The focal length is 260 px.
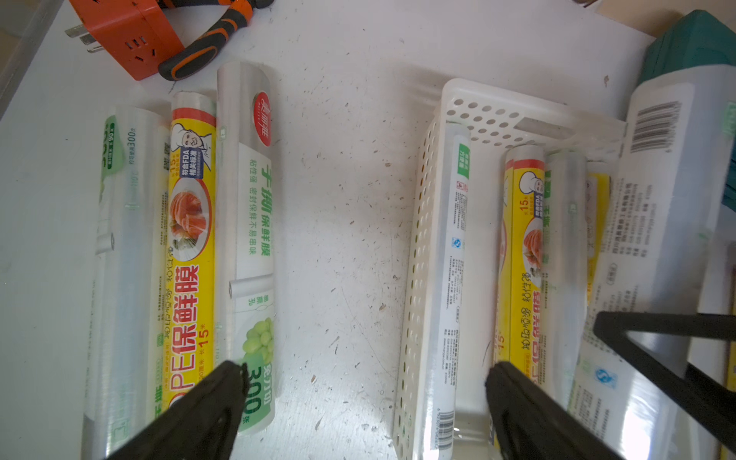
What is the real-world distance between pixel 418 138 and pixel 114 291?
1.039 ft

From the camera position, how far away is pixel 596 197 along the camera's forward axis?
296mm

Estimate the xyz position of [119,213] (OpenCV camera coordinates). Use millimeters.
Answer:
(-198, -11, 205)

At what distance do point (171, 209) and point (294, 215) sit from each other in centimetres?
10.5

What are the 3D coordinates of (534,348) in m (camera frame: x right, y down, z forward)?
(0.167, 0.112, 0.256)

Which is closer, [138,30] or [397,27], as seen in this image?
[138,30]

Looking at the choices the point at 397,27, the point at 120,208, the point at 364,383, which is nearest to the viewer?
the point at 120,208

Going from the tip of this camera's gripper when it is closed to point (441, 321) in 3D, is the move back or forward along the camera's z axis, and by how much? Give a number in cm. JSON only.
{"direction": "forward", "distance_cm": 11.9}

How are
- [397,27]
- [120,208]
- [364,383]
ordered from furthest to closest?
[397,27] > [364,383] > [120,208]

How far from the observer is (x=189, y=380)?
0.202m

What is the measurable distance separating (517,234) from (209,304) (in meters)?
0.305

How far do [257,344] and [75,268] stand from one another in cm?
18.7

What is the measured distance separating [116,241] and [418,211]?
10.40 inches

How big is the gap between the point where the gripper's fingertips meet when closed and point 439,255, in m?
0.146

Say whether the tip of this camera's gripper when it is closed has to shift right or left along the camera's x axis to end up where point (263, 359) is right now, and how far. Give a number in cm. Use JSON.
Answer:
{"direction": "left", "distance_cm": 8.5}

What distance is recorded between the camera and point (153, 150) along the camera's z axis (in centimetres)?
22.6

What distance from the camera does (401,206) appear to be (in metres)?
0.294

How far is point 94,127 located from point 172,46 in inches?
4.25

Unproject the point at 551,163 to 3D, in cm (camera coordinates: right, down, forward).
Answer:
(21.3, -6.9, 29.5)

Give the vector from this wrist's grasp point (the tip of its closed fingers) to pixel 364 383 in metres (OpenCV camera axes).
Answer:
(-0.002, 0.096, 0.164)

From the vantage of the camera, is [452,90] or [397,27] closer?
[452,90]

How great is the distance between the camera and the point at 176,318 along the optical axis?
0.206 meters

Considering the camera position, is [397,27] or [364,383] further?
[397,27]

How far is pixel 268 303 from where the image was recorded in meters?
0.224

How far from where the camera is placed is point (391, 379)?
26.4cm

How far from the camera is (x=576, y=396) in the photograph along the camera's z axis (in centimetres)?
17.7

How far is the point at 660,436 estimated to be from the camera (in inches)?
5.80
